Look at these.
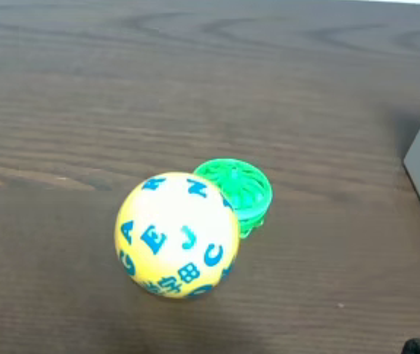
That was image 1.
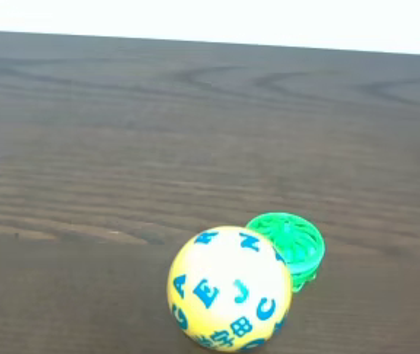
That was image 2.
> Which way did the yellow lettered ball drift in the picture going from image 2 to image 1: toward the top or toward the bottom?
toward the top
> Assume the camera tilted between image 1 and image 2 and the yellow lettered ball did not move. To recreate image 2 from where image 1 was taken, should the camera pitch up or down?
up
